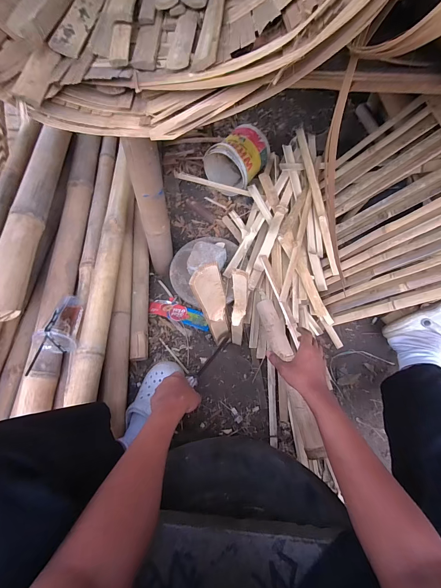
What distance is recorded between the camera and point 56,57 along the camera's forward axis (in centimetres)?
31.9

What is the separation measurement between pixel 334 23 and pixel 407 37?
0.060 metres

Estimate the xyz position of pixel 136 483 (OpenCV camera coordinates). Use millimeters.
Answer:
(-107, 242, 360)

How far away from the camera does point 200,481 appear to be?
1.794ft

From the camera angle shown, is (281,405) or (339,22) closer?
(339,22)

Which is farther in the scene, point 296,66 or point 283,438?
point 283,438

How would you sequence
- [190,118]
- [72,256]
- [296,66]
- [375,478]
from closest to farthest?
[296,66], [190,118], [375,478], [72,256]

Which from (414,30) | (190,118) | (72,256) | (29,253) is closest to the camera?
(414,30)

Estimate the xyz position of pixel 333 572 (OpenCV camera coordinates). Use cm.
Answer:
(16.9, 41.5, 42.1)

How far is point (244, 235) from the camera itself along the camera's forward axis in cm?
92.2

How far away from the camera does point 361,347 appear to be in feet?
2.813

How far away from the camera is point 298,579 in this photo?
1.386ft

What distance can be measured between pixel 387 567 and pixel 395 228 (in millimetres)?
663

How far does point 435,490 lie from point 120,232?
0.877 metres

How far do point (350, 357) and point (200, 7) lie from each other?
845 millimetres

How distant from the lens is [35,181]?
29.45 inches

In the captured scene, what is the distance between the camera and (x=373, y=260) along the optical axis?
29.49 inches

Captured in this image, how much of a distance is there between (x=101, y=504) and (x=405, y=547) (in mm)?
358

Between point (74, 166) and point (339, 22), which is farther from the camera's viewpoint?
point (74, 166)

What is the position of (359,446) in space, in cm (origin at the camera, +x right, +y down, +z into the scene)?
(21.3, 23.3, 43.2)

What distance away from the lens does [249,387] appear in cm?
81.5

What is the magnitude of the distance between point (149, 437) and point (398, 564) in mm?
334

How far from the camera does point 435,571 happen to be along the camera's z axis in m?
0.303
